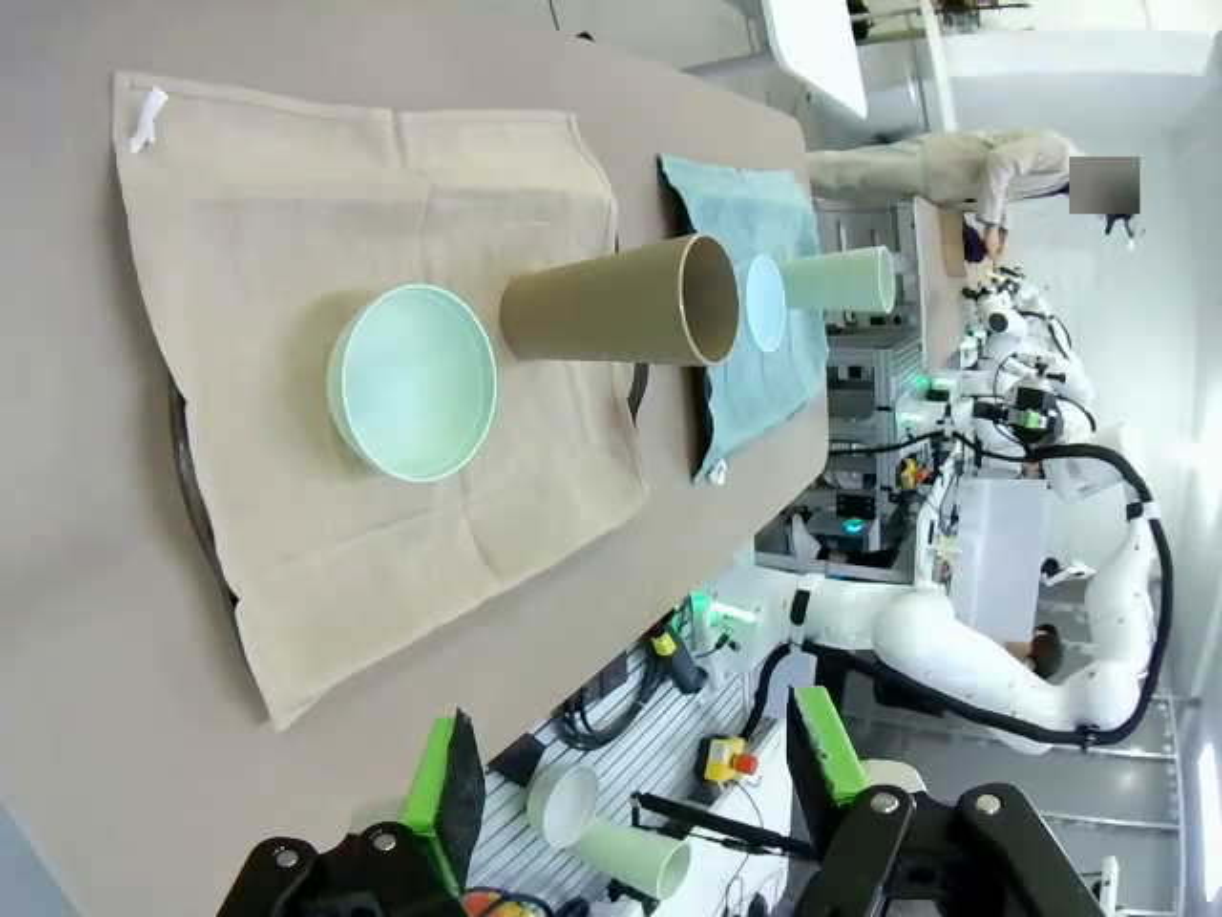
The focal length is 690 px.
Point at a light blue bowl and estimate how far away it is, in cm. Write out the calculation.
Position in the image: (413, 367)
Edge pixels: (412, 285), (412, 480)
Apparent span = 480 - 285 = 195 px
Real span ≈ 12.4 cm
Distance from the camera = focal length × real span / apparent span = 690 × 12.4 / 195 = 43.9 cm
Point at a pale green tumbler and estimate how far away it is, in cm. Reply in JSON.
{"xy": [846, 281], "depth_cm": 84.6}
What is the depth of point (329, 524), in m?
0.424
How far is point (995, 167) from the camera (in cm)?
211.1
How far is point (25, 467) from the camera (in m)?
0.256
